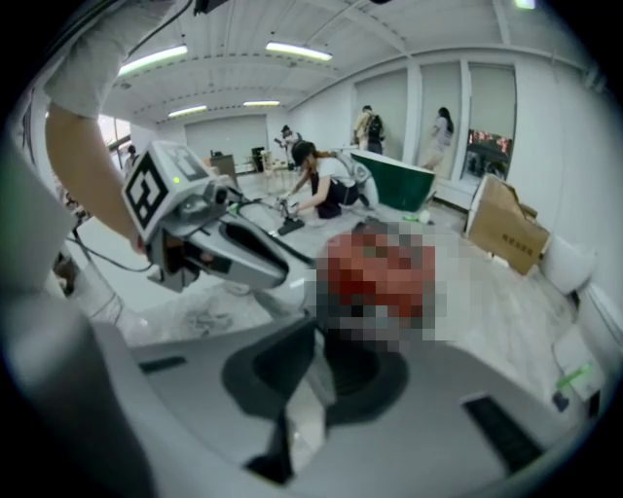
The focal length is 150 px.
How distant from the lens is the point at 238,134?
16.084 feet

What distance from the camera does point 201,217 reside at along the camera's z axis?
0.436 ft

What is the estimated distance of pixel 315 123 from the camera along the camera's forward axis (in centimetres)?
417.3

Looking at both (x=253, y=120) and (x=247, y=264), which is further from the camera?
(x=253, y=120)

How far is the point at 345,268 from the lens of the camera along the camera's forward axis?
0.228 m

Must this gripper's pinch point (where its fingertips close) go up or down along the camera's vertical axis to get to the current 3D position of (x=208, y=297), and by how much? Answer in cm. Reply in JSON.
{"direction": "down", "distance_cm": 22.2}

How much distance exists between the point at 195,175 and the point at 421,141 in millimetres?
3445

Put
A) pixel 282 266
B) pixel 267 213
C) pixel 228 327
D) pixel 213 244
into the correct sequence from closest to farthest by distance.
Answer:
pixel 213 244 → pixel 282 266 → pixel 228 327 → pixel 267 213

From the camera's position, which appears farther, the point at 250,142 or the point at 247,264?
the point at 250,142

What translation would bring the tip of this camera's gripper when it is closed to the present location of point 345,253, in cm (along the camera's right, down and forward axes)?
(6.0, -3.8, 14.5)

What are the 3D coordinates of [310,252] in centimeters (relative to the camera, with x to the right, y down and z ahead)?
(-3.0, 5.1, 96.9)

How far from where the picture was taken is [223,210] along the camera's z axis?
17.2 cm

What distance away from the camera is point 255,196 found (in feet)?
7.466

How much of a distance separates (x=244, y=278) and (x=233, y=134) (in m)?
7.369

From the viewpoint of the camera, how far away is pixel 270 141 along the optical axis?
5.689 m

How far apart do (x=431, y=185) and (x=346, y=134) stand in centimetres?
305.9

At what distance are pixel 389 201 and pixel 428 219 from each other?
54.8 cm

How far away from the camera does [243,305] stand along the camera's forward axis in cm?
62.6

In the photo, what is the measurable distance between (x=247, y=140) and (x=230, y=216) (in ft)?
23.941

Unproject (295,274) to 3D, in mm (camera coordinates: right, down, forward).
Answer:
(-106, 168, 801)

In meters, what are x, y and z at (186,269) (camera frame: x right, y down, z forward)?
(-0.155, 0.031, 0.143)

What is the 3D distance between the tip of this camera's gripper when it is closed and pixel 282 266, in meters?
0.086

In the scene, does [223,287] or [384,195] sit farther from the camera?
[384,195]

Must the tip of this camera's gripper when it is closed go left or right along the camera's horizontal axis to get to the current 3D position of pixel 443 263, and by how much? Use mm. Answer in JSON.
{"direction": "right", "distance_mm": 915}

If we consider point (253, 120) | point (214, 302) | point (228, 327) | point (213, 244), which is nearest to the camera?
point (213, 244)

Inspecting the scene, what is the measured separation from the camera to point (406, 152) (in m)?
2.283

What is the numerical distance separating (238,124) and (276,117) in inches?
68.41
